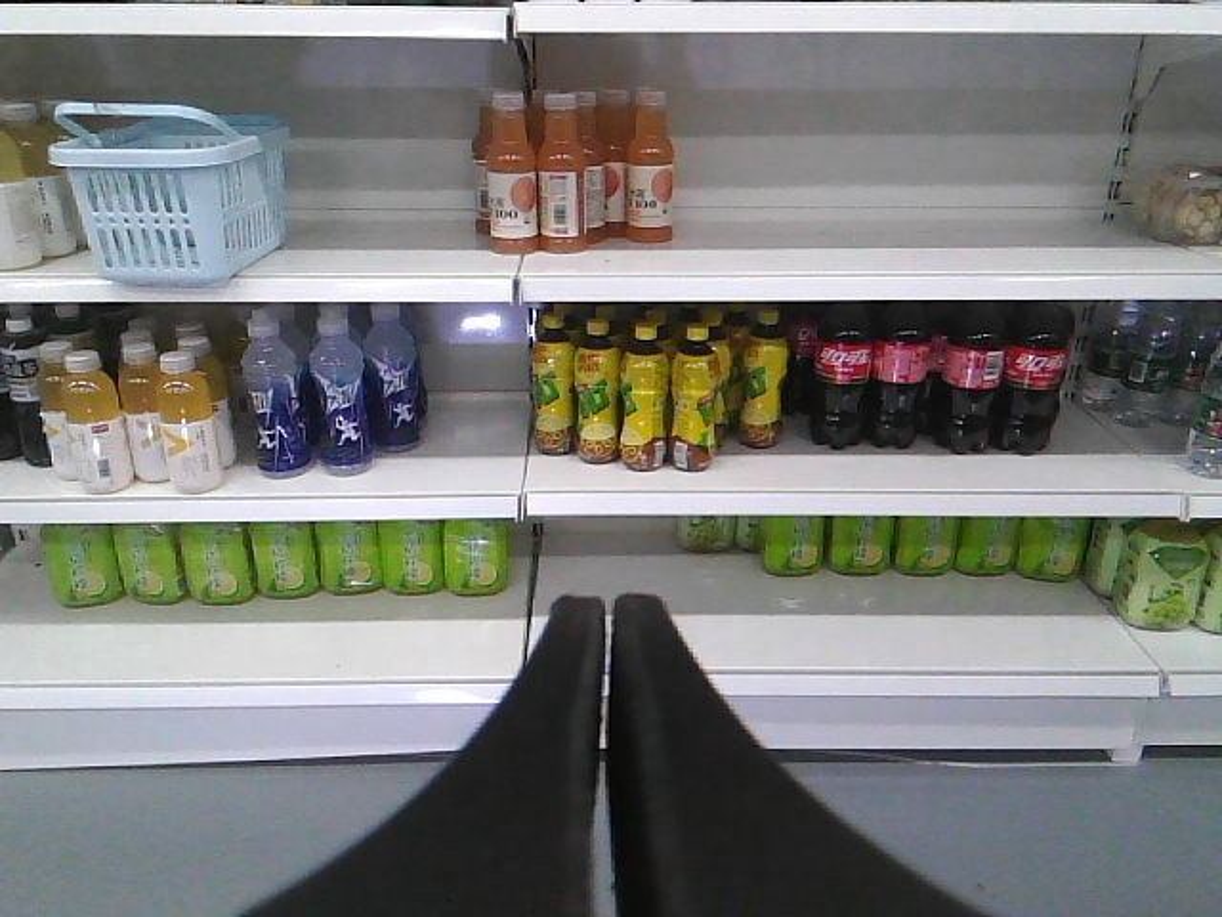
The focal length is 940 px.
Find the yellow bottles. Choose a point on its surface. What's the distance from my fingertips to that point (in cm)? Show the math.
Where the fingertips would meet: pixel (608, 665), depth ~ 12.0 cm
Yellow bottles: pixel (650, 392), depth ~ 127.5 cm
Forward = object depth - fingertip depth = 127.5 - 12.0 = 115.5 cm
Right of the fingertips ~ 5.7 cm
Down from the fingertips ~ -8.0 cm
Straight-line distance = sqrt(forward**2 + right**2 + down**2) = sqrt(115.5**2 + 5.7**2 + (-8.0)**2) = 115.9 cm
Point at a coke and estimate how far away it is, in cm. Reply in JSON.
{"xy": [970, 369], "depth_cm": 132.4}
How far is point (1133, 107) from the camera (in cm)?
141.6
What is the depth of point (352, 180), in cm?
143.8
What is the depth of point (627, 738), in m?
0.091
